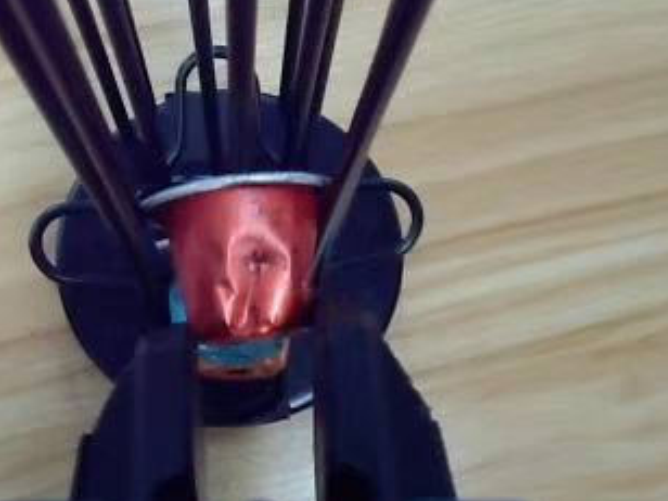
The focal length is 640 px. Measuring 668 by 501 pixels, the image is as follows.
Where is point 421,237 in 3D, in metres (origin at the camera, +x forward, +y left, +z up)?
(0.225, -0.029, 0.004)

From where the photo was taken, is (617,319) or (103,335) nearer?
(103,335)

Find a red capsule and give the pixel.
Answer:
(239, 248)

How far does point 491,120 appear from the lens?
0.241m

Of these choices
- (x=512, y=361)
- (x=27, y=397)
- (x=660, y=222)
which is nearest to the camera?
(x=27, y=397)

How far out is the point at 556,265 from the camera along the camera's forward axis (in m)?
0.228

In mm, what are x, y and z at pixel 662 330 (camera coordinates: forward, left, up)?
(226, -108, -28)

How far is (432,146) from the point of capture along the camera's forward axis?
9.26 inches

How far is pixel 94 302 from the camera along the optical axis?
194mm

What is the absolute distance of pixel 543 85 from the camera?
9.78 inches

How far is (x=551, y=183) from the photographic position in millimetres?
237

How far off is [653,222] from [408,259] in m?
0.086

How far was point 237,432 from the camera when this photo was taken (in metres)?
0.196

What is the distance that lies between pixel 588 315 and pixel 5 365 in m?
0.191

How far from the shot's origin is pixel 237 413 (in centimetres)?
19.0

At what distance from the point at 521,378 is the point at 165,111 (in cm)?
14.4

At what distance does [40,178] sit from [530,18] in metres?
0.182

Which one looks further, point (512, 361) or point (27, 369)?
point (512, 361)
